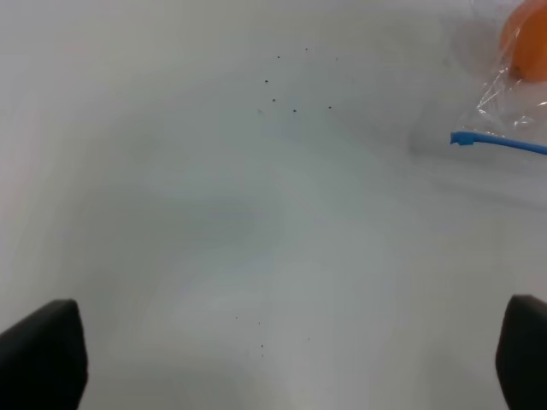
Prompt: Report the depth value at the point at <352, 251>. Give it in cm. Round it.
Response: 39 cm

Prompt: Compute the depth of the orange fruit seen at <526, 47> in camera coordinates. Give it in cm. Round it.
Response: 42 cm

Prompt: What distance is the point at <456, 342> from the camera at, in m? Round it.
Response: 0.37 m

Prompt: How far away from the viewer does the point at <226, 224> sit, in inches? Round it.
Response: 16 in

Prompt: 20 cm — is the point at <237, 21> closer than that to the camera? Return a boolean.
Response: false

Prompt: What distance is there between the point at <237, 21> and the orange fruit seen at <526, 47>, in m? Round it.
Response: 0.24 m

